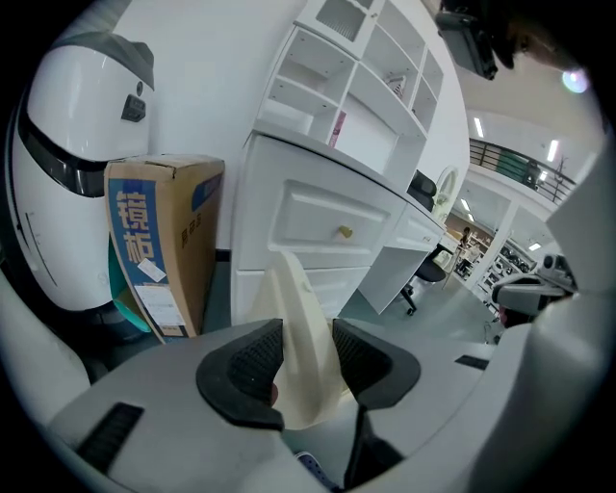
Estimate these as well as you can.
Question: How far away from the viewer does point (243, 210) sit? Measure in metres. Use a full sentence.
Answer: The camera sees point (243, 210) at a depth of 0.202 metres.

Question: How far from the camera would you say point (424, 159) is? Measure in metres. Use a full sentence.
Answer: Point (424, 159) has a depth from the camera of 1.087 metres.

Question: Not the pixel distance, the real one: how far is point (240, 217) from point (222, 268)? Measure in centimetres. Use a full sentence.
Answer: Going straight from point (240, 217) to point (222, 268) covers 85.5 centimetres.

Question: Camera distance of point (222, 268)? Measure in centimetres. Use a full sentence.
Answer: The camera is separated from point (222, 268) by 89.2 centimetres.

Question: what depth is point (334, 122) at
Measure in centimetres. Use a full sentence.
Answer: The z-distance from the camera to point (334, 122) is 46.7 centimetres.

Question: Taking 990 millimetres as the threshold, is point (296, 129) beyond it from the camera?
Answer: nope

